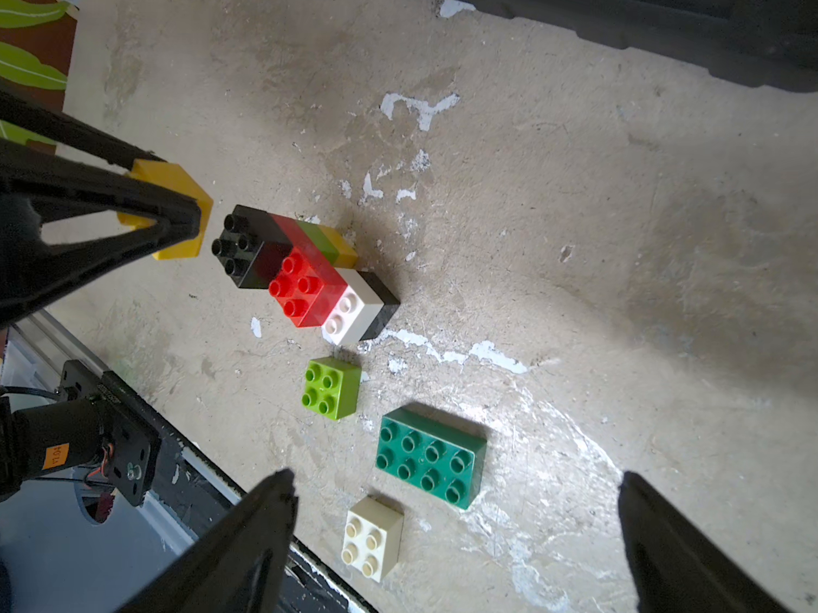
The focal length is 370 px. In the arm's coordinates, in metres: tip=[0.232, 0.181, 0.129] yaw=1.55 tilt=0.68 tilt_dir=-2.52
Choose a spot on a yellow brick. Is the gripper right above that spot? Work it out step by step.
Yellow brick: pixel (185, 249)
Going straight down, the gripper lands at: (545, 399)
Gap right in the image ≈ -0.151 m
Gap up in the image ≈ 0.072 m
Image right, in the arm's axes = (cos(yaw), sin(yaw)) = (cos(1.55), sin(1.55)) = (0.021, 1.000)
Image up, in the arm's axes = (-sin(yaw), cos(yaw)) = (-1.000, 0.021)
Move = gap right × image right + gap up × image up = -0.151 × (0.021, 1.000) + 0.072 × (-1.000, 0.021) = (-0.075, -0.149) m
New position = tip + move = (0.232, 0.181) + (-0.075, -0.149) = (0.157, 0.032) m
Distance to move = √((-0.075)² + (-0.149)²) = 0.167 m
Lined up (within 0.02 m)? 0.167 ≥ 0.02, so no
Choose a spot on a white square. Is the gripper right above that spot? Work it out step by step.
White square: pixel (374, 536)
Going straight down, the gripper lands at: (545, 399)
Gap right in the image ≈ -0.099 m
Gap up in the image ≈ -0.084 m
Image right, in the arm's axes = (cos(yaw), sin(yaw)) = (cos(1.55), sin(1.55)) = (0.021, 1.000)
Image up, in the arm's axes = (-sin(yaw), cos(yaw)) = (-1.000, 0.021)
Move = gap right × image right + gap up × image up = -0.099 × (0.021, 1.000) + (-0.084) × (-1.000, 0.021) = (0.082, -0.101) m
New position = tip + move = (0.232, 0.181) + (0.082, -0.101) = (0.314, 0.080) m
Distance to move = √(0.082² + (-0.101)²) = 0.130 m
Lined up (within 0.02 m)? 0.130 ≥ 0.02, so no
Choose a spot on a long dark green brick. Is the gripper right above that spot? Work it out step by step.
Long dark green brick: pixel (429, 458)
Going straight down, the gripper lands at: (545, 399)
Gap right in the image ≈ -0.060 m
Gap up in the image ≈ -0.033 m
Image right, in the arm's axes = (cos(yaw), sin(yaw)) = (cos(1.55), sin(1.55)) = (0.021, 1.000)
Image up, in the arm's axes = (-sin(yaw), cos(yaw)) = (-1.000, 0.021)
Move = gap right × image right + gap up × image up = -0.060 × (0.021, 1.000) + (-0.033) × (-1.000, 0.021) = (0.032, -0.061) m
New position = tip + move = (0.232, 0.181) + (0.032, -0.061) = (0.264, 0.120) m
Distance to move = √(0.032² + (-0.061)²) = 0.069 m
Lined up (within 0.02 m)? 0.069 ≥ 0.02, so no
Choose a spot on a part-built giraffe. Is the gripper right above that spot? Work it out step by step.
Part-built giraffe: pixel (302, 268)
Going straight down, the gripper lands at: (545, 399)
Gap right in the image ≈ -0.122 m
Gap up in the image ≈ 0.067 m
Image right, in the arm's axes = (cos(yaw), sin(yaw)) = (cos(1.55), sin(1.55)) = (0.021, 1.000)
Image up, in the arm's axes = (-sin(yaw), cos(yaw)) = (-1.000, 0.021)
Move = gap right × image right + gap up × image up = -0.122 × (0.021, 1.000) + 0.067 × (-1.000, 0.021) = (-0.070, -0.121) m
New position = tip + move = (0.232, 0.181) + (-0.070, -0.121) = (0.162, 0.060) m
Distance to move = √((-0.070)² + (-0.121)²) = 0.140 m
Lined up (within 0.02 m)? 0.140 ≥ 0.02, so no
